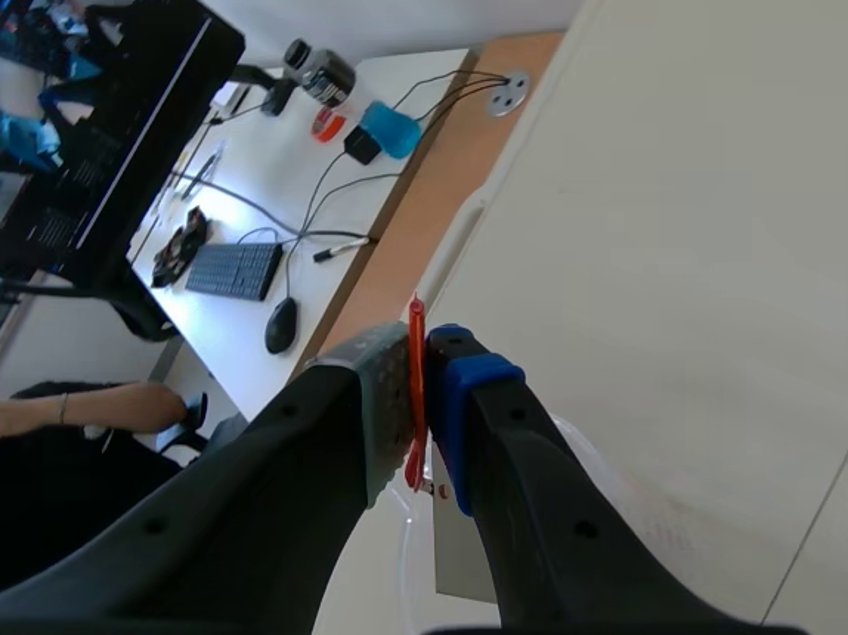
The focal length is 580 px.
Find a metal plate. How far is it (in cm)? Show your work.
Pixel: (508, 98)
Edges: (491, 114), (526, 75)
Size in the image = sqrt((526 - 491)^2 + (114 - 75)^2) = 52 px
Physical size ≈ 7.3 cm
Depth = focal length * physical size / size in the image = 580 * 7.3 / 52 = 81.4 cm
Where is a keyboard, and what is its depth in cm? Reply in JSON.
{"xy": [226, 269], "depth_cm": 120.3}
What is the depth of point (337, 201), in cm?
101.2
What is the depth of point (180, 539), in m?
0.062
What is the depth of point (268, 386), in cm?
93.6
